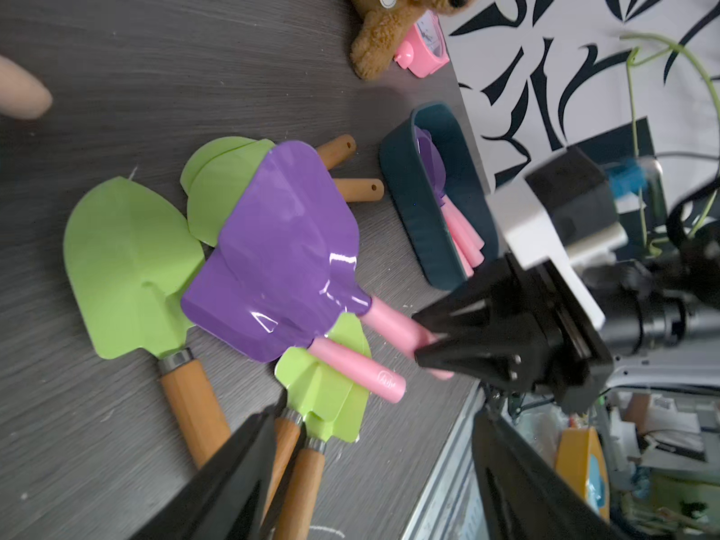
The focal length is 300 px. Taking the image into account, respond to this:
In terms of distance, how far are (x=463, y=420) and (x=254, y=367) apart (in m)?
0.34

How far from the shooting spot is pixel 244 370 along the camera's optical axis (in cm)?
22.6

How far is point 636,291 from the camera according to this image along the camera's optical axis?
172mm

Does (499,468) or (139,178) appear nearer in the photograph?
(499,468)

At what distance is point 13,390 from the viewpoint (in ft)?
0.49

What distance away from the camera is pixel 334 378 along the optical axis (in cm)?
27.2

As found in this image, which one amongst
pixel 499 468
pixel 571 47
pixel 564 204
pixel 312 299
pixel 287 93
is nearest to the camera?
pixel 499 468

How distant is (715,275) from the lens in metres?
0.15

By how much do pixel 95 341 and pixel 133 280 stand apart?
0.03m

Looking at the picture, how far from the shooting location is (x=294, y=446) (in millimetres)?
246

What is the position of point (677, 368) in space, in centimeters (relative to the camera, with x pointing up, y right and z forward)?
(-11.6, 40.1, 37.2)

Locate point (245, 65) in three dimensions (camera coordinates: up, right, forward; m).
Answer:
(0.173, -0.103, 0.268)

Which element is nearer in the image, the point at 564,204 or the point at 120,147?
the point at 564,204

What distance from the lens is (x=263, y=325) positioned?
0.721ft

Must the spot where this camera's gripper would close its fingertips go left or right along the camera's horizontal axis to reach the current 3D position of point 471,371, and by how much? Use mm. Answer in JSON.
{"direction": "right", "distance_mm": 73}

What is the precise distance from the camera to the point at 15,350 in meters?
0.15

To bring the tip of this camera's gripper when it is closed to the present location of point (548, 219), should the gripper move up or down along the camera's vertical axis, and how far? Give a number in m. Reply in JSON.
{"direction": "up", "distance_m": 0.068}

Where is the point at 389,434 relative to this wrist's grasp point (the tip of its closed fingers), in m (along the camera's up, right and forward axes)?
(-0.117, 0.030, 0.231)

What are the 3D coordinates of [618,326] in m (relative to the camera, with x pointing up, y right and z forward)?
(-0.031, 0.151, 0.173)

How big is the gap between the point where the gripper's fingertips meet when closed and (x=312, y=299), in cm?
8.7

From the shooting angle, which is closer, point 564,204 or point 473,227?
point 564,204

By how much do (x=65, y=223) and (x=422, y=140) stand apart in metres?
0.37

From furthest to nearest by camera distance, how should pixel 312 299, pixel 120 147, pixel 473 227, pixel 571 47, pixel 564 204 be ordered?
1. pixel 571 47
2. pixel 473 227
3. pixel 120 147
4. pixel 312 299
5. pixel 564 204

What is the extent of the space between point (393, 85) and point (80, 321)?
1.475ft

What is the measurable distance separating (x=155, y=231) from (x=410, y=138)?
0.875ft

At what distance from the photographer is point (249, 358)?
9.04 inches

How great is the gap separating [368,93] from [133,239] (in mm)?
333
